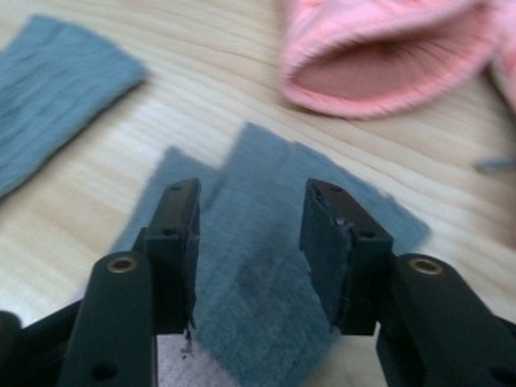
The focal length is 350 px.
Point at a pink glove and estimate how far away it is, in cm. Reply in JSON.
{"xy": [378, 54], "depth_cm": 16.9}
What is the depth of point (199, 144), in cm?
18.2
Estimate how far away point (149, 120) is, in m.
0.190
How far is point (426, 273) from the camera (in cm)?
6.6
